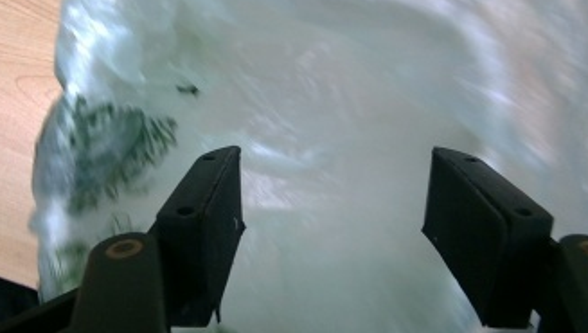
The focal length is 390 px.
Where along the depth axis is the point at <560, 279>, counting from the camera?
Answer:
Approximately 6.4 centimetres
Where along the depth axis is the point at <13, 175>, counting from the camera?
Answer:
Approximately 27.6 centimetres
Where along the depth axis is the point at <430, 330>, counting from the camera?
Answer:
Approximately 28.7 centimetres
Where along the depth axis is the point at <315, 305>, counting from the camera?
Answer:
Approximately 29.2 centimetres
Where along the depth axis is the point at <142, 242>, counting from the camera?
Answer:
Approximately 7.0 centimetres
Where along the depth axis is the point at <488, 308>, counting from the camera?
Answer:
Approximately 7.7 centimetres
